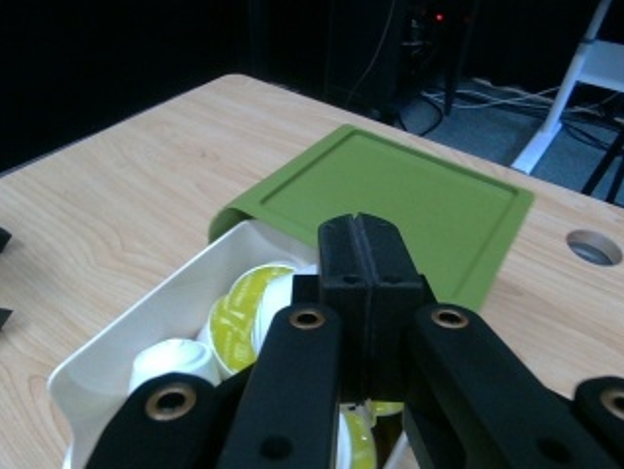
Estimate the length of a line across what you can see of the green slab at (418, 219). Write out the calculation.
Actual size ≈ 13.9 cm
Edges: (266, 179), (508, 243)
Size in the image = √((508 − 266)² + (243 − 179)²) = 250 px
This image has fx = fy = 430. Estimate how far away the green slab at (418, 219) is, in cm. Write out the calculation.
Depth = focal length × actual size / size in the image = 430 × 13.9 / 250 = 23.9 cm
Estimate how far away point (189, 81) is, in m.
1.300
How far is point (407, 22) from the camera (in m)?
1.676
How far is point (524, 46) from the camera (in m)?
1.874
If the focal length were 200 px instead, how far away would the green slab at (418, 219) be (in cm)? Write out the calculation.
Depth = focal length × actual size / size in the image = 200 × 13.9 / 250 = 11.1 cm
